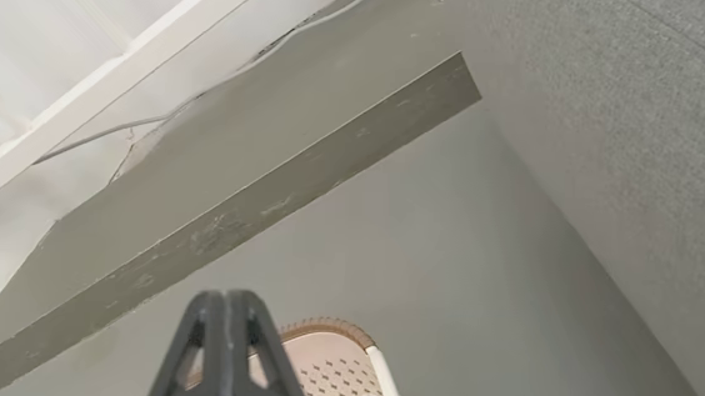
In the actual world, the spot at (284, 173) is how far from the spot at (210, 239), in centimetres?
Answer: Measured in 3D, the distance from the spot at (284, 173) to the spot at (210, 239) is 13.0 centimeters.
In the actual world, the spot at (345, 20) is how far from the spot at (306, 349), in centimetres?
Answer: Measured in 3D, the distance from the spot at (345, 20) to the spot at (306, 349) is 54.0 centimeters.
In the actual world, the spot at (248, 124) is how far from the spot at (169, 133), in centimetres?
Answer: Measured in 3D, the distance from the spot at (248, 124) to the spot at (169, 133) is 18.6 centimeters.
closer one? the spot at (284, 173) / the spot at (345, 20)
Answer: When the spot at (284, 173) and the spot at (345, 20) are compared by distance to the camera, the closer is the spot at (284, 173).
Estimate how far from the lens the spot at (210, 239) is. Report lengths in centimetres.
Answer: Looking through the camera, the spot at (210, 239) is about 77.0 centimeters away.
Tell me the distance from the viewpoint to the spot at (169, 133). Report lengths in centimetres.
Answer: Along the camera's viewing axis, the spot at (169, 133) is 95.4 centimeters out.
